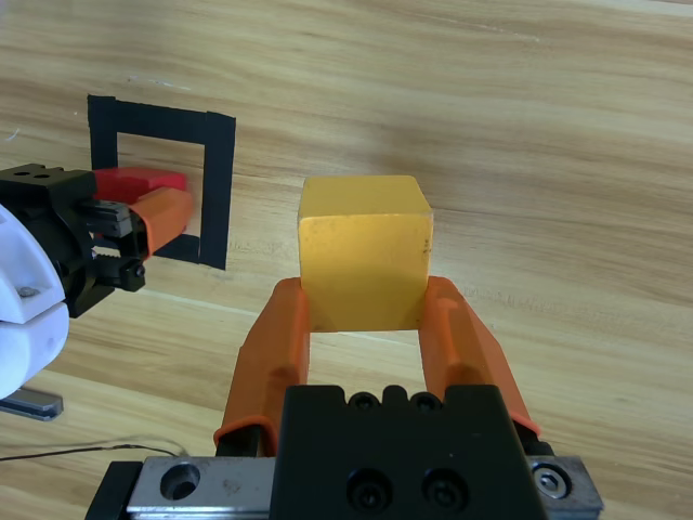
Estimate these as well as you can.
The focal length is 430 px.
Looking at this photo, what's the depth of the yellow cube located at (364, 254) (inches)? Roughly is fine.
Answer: 5 in
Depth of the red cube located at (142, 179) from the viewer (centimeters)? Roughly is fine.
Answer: 25 cm
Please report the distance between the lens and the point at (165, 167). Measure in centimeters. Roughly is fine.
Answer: 28 cm
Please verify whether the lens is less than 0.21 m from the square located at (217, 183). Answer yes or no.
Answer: no
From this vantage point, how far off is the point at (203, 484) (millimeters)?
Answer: 74 mm
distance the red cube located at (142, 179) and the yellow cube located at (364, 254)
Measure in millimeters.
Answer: 177 mm
